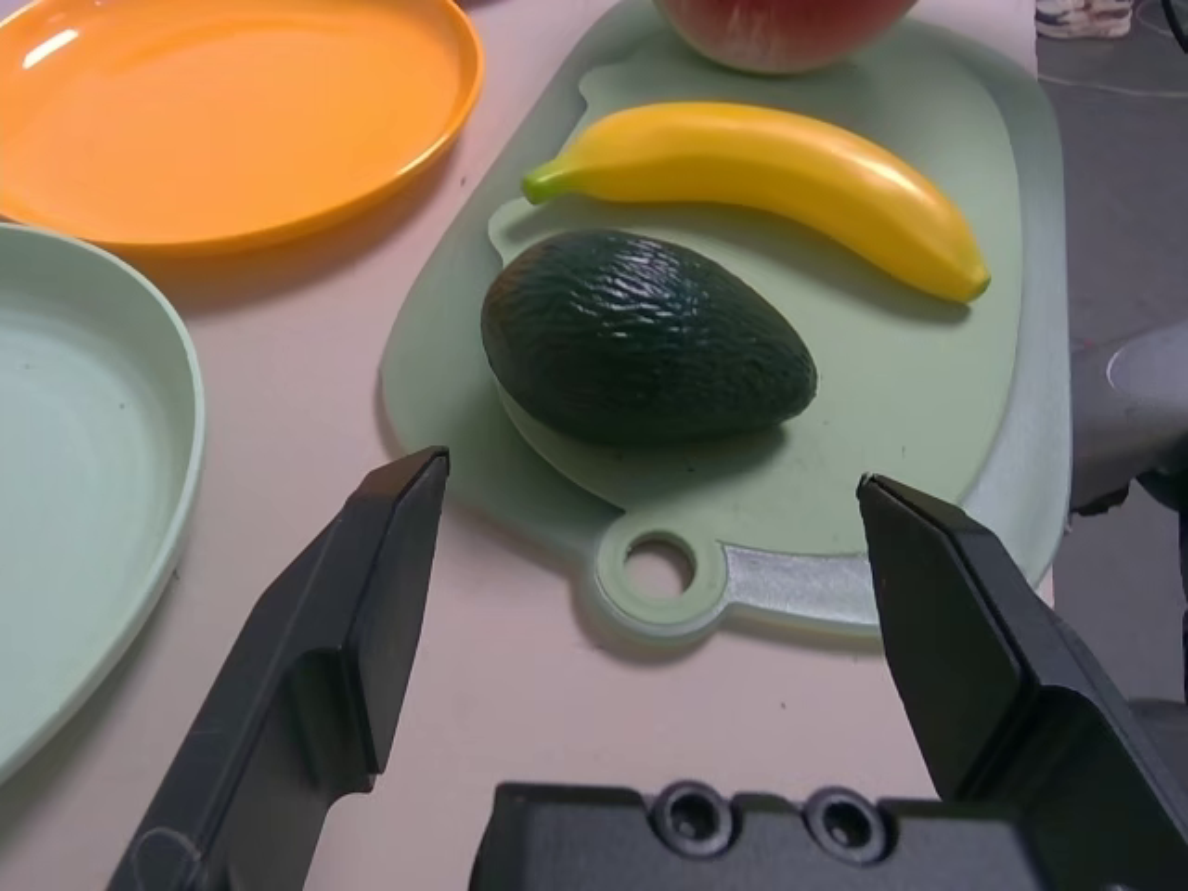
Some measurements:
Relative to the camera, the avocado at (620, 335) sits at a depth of 17 cm.
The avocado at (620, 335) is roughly 5 cm across.
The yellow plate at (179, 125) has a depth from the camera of 30 cm.
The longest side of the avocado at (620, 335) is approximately 8 cm.
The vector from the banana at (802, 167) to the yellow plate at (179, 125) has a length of 25 cm.
